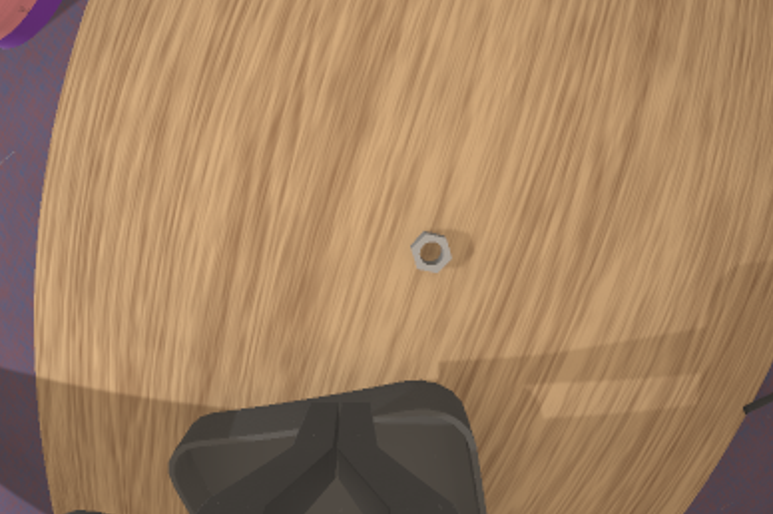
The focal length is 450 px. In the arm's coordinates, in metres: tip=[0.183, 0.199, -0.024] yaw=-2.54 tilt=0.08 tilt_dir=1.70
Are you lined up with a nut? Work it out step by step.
Nut: at (435, 263)
Going straight down, the gripper lands at: (347, 373)
Error right in the picture ≈ 0.033 m
Error up in the picture ≈ 0.046 m
Picture right, in the arm's axes = (cos(yaw), sin(yaw)) = (cos(-2.54), sin(-2.54)) = (-0.824, -0.566)
Picture up, in the arm's axes = (-sin(yaw), cos(yaw)) = (0.566, -0.824)
Move = error right × picture right + error up × picture up = 0.033 × (-0.824, -0.566) + 0.046 × (0.566, -0.824) = (-0.001, -0.057) m
Goal = tip + move = (0.183, 0.199) + (-0.001, -0.057) = (0.182, 0.142) m
Distance to move = √((-0.001)² + (-0.057)²) = 0.057 m
Lined up (within 0.02 m)? 0.057 ≥ 0.02, so no
